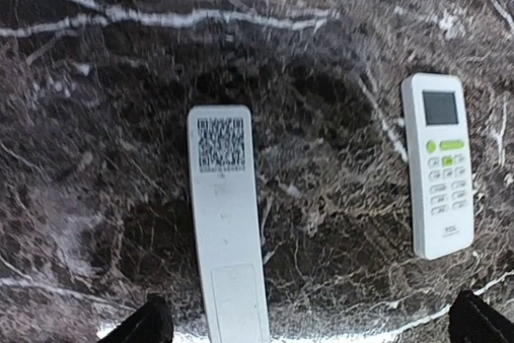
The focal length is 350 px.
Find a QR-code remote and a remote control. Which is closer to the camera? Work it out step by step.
QR-code remote: at (222, 152), depth ≈ 18.3 cm
Remote control: at (433, 96), depth ≈ 25.0 cm
Compare the depths: 18.3 < 25.0
Answer: QR-code remote
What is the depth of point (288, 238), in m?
0.213
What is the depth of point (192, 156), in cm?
17.7
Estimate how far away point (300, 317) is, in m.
0.209
